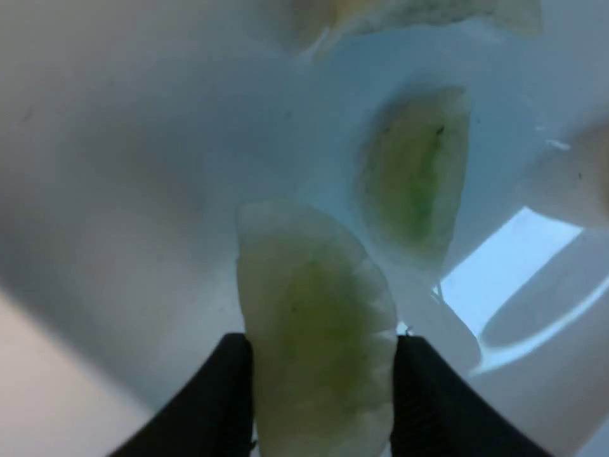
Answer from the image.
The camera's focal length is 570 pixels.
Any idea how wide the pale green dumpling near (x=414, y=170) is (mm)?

approx. 28 millimetres

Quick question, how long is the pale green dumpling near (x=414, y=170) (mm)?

approx. 46 millimetres

